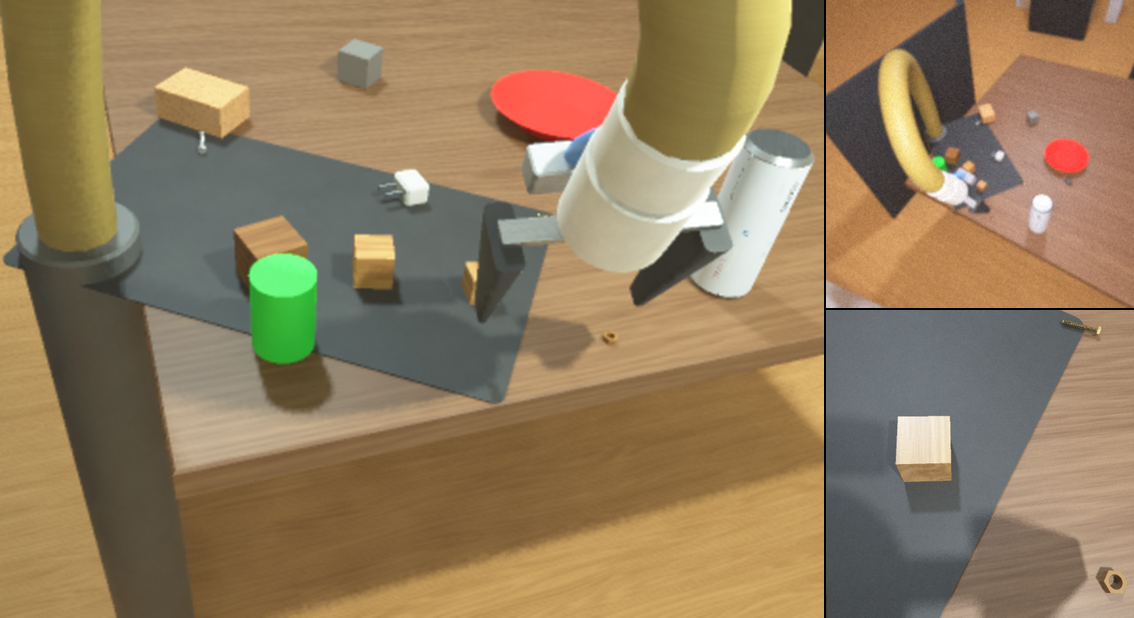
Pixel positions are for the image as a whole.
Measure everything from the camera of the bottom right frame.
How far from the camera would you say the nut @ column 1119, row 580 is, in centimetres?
14.1 centimetres

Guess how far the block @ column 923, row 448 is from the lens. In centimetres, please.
13.5 centimetres

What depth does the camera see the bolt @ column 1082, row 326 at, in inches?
7.8 inches

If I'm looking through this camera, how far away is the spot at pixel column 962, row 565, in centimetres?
14.0 centimetres

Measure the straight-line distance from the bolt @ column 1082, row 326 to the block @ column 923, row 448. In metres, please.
0.139 metres

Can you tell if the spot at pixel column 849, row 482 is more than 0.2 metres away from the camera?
No

